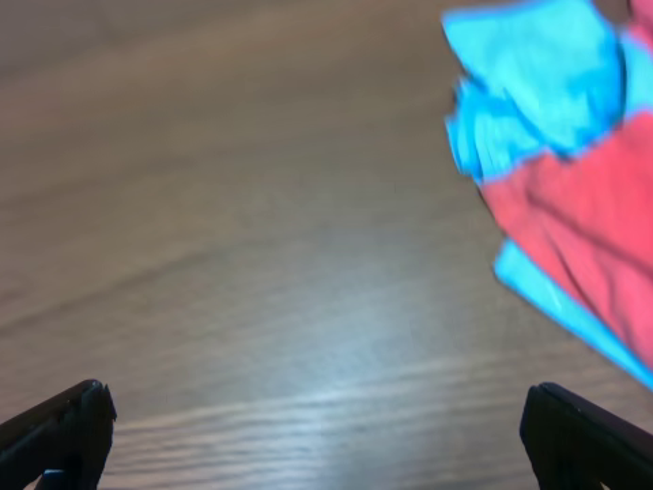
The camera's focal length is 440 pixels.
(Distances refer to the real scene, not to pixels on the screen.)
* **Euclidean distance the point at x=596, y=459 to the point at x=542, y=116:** 30.9 cm
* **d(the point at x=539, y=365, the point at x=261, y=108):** 30.0 cm
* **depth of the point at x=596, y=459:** 7.3 cm
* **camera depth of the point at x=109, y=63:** 43.7 cm
